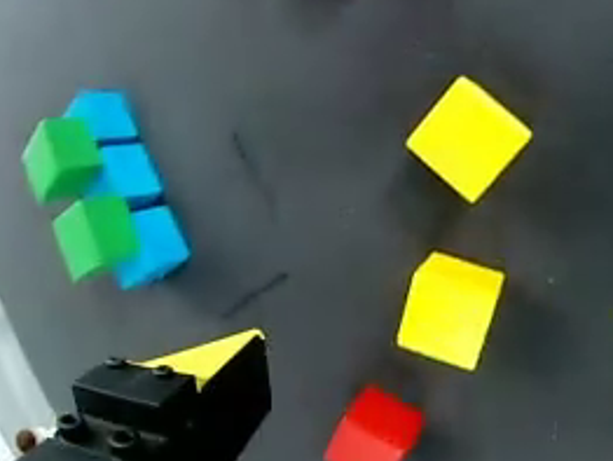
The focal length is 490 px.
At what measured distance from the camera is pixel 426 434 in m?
0.214

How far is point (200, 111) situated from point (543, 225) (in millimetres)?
169

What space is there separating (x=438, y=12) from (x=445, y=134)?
0.058 meters

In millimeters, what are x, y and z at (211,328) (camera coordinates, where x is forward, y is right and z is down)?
(264, -53, 54)

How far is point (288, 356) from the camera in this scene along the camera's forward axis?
0.793 feet

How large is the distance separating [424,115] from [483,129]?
4.2 centimetres

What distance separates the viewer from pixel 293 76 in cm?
20.9

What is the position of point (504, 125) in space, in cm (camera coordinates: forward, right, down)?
(14.2, 6.1, -3.2)

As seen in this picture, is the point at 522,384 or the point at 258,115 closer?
the point at 522,384

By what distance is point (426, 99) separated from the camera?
182 mm

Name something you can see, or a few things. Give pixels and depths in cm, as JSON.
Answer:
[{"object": "yellow cube", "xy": [450, 310], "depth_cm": 16.4}]

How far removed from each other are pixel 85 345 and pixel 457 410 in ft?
0.880

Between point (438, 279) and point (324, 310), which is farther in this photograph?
point (324, 310)

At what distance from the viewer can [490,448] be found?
20.0 centimetres

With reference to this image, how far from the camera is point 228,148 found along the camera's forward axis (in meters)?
0.233

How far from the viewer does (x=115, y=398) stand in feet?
0.253

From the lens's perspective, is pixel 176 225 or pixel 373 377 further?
pixel 176 225

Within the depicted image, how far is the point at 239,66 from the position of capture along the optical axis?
0.728 ft
